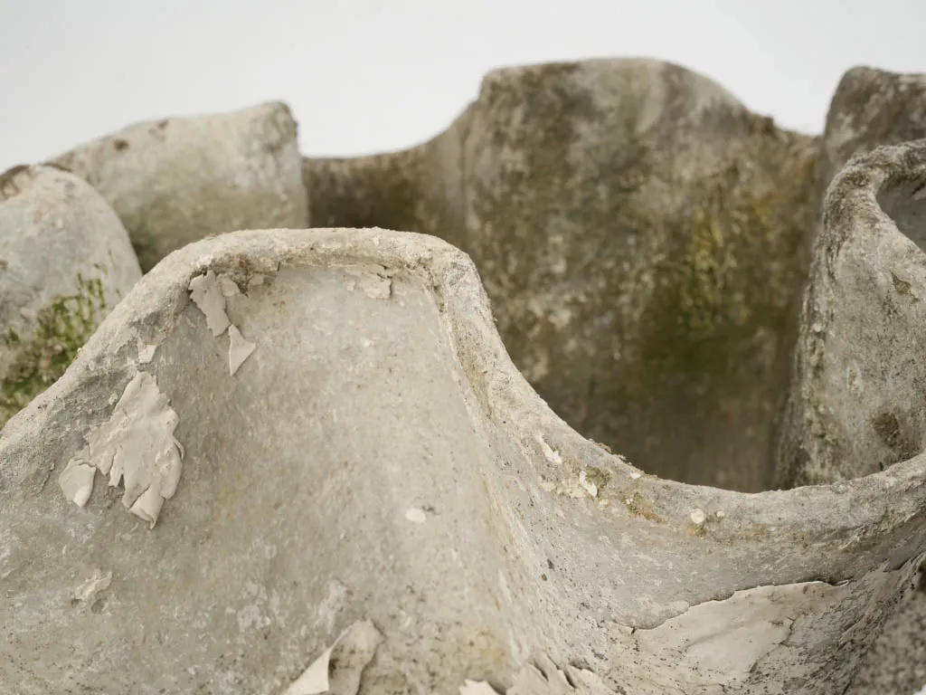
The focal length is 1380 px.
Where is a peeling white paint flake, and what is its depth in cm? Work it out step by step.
Location: (132, 452)
Edges: (82, 505), (156, 383)
Apparent size = √((156 - 82)² + (505 - 383)²) = 143 px
True size ≈ 4.2 cm
Distance from the camera = focal length · true size / apparent size = 1380 · 4.2 / 143 = 40.5 cm
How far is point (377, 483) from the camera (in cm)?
43.0
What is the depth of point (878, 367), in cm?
41.7
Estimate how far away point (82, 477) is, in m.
0.398
